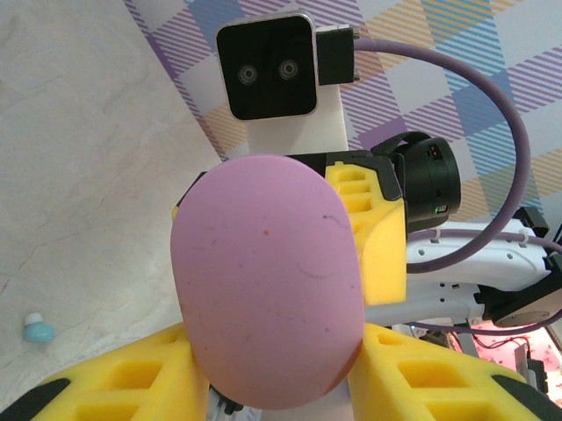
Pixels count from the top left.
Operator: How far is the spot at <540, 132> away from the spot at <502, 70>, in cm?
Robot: 13.9 centimetres or so.
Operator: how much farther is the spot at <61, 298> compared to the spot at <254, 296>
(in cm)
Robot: Looks like 24.5 centimetres.
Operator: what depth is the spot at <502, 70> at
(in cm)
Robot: 57.6 centimetres, roughly.
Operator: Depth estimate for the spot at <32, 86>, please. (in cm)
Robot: 36.9 centimetres, roughly.
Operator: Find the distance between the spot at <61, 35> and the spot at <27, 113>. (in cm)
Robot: 14.5 centimetres or so.
